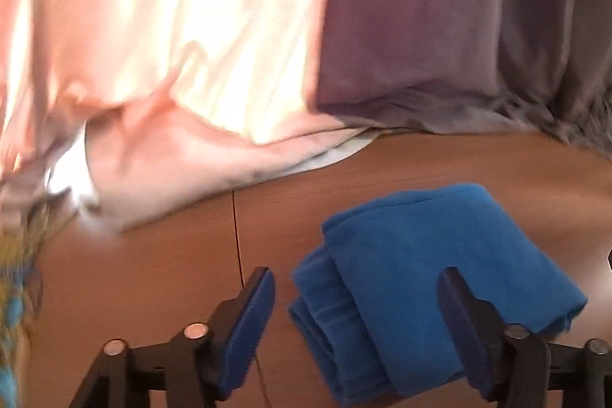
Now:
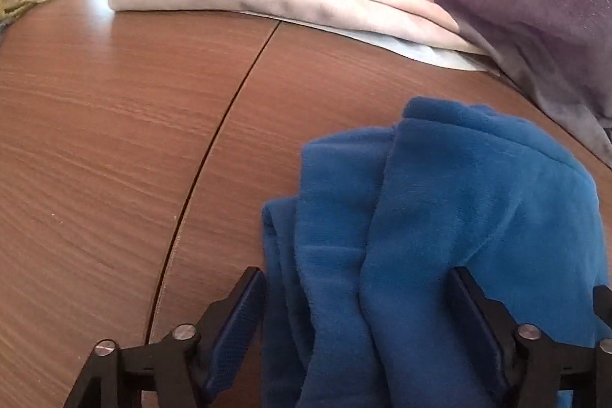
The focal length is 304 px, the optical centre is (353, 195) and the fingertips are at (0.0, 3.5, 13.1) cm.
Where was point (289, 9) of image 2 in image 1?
[233, 182]
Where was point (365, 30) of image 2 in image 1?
[286, 168]
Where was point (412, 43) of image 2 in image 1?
[320, 154]
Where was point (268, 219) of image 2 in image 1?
[292, 312]
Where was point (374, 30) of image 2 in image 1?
[291, 164]
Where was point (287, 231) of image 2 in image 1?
[301, 314]
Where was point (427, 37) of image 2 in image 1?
[326, 145]
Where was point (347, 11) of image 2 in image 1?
[268, 161]
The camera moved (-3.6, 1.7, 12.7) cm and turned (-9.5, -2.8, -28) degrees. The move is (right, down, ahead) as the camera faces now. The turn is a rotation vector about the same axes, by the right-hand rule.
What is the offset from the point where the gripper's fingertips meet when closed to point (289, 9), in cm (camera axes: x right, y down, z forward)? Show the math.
Match in image 1: (233, 182)
Lens distortion: too large to triangulate
Depth by eye: about 20.0 cm
Right of the camera: about -5.0 cm
Down from the camera: about -14.4 cm
From the fingertips = (right, down, depth) - fingertips = (-5.0, -14.4, 20.0) - (0.0, 3.5, 13.1) = (-5.0, -17.9, 6.9) cm
Between the fingers? no
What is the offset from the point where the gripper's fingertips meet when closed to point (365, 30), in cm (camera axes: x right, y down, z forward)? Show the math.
Match in image 1: (286, 168)
Lens distortion: too large to triangulate
Depth by eye: about 23.3 cm
Right of the camera: about 1.0 cm
Down from the camera: about -14.2 cm
From the fingertips = (right, down, depth) - fingertips = (1.0, -14.2, 23.3) - (0.0, 3.5, 13.1) = (1.0, -17.7, 10.2) cm
Between the fingers? no
